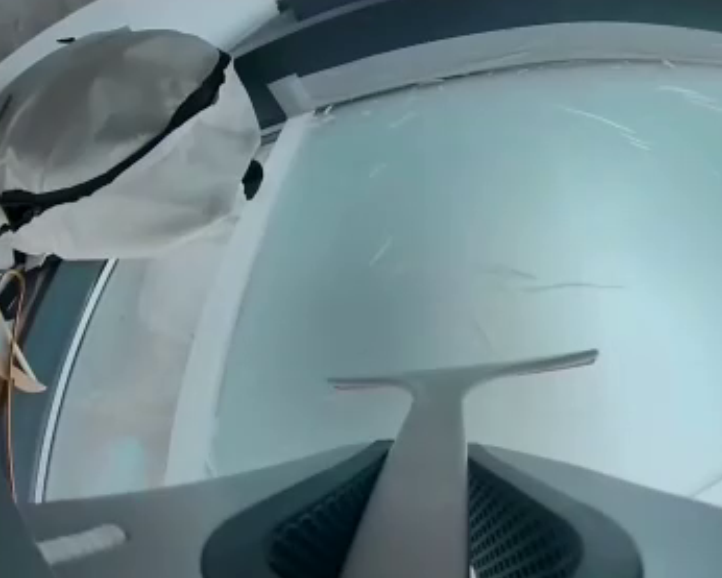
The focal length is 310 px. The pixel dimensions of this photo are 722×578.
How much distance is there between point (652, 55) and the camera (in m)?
0.250

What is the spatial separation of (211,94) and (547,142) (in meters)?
0.326

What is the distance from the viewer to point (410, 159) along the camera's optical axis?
0.966ft

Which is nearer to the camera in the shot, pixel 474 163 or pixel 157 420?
pixel 474 163

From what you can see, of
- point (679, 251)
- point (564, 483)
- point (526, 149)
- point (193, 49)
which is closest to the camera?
point (564, 483)

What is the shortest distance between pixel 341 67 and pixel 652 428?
1.612ft

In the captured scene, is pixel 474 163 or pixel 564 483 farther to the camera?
pixel 474 163

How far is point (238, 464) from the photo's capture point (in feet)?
0.650

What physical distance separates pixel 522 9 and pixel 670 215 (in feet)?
0.996

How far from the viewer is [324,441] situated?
184mm

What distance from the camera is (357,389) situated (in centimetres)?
18.8

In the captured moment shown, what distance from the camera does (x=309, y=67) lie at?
38.5 centimetres

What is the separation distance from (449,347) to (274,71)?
0.434 metres

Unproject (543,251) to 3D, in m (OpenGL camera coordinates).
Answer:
(0.123, 0.026, -0.191)

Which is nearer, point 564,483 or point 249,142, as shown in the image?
point 564,483

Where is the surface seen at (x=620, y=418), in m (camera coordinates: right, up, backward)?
(0.132, -0.070, -0.123)

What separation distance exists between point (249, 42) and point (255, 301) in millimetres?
1072

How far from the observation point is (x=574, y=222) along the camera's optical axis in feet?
0.628

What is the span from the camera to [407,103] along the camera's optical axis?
0.364m

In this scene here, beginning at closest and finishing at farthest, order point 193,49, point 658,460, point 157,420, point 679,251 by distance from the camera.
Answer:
point 658,460 < point 679,251 < point 193,49 < point 157,420

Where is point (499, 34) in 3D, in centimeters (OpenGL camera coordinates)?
(15.5, 31.8, -30.3)

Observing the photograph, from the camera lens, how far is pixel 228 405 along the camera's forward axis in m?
0.225

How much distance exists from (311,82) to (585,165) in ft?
1.211
